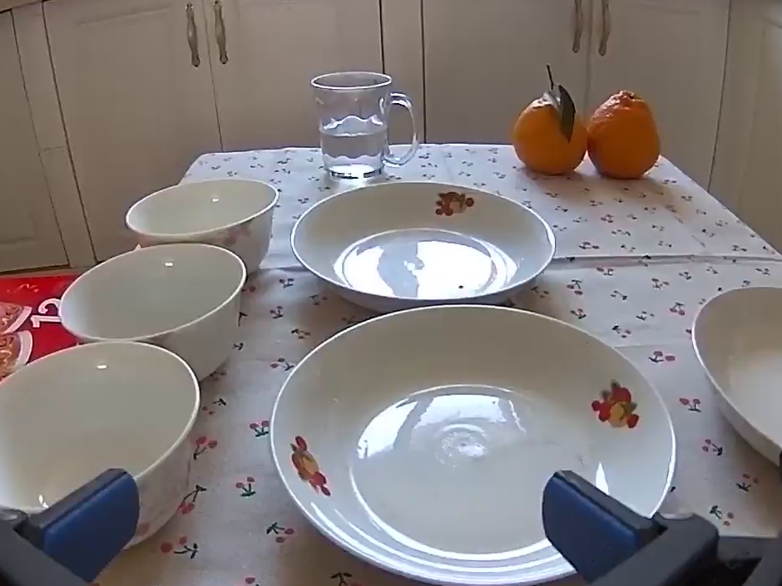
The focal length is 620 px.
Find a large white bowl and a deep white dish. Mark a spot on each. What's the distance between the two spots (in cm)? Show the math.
Large white bowl: at (397, 245), depth ≈ 46.4 cm
Deep white dish: at (82, 410), depth ≈ 27.8 cm
Gap across the image ≈ 19.4 cm
Depth gap = 46.4 - 27.8 = 18.6 cm
Total distance = sqrt(gap across the image^2 + depth gap^2) = sqrt(19.4^2 + 18.6^2) = 26.9 cm
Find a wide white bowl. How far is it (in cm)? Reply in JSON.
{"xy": [420, 436], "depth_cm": 29.1}
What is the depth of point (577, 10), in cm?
114.6
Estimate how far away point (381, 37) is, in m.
1.201
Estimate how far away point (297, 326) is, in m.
0.390
